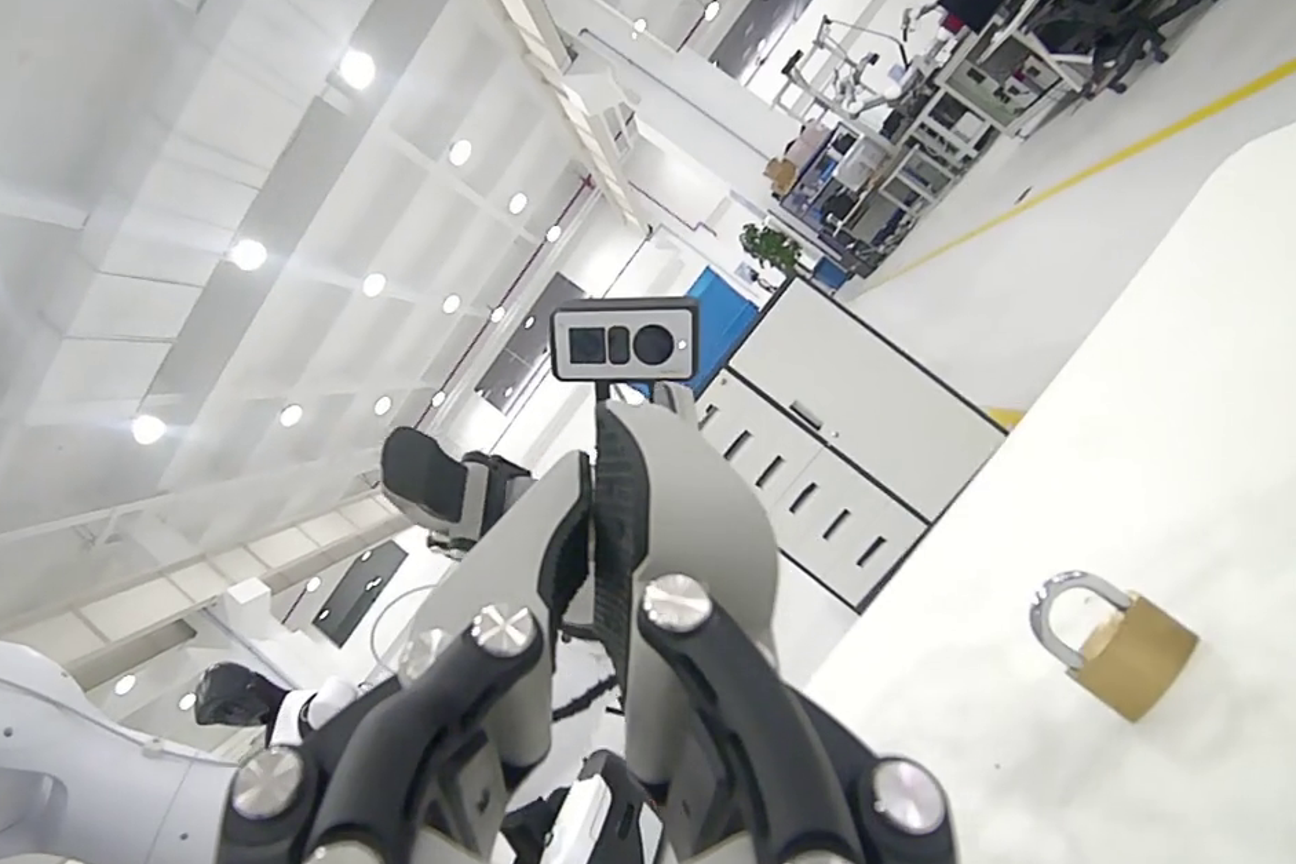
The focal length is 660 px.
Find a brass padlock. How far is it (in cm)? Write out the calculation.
Location: (1139, 649)
Edges: (1074, 679), (1137, 595)
Size in pixels = sqrt((1137 - 1074)**2 + (679 - 595)**2) = 105 px
Actual size ~ 4.3 cm
Depth = focal length * actual size / size in pixels = 660 * 4.3 / 105 = 27.0 cm
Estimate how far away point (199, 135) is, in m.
3.48
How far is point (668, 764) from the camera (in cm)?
9.3
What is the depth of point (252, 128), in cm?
376.9
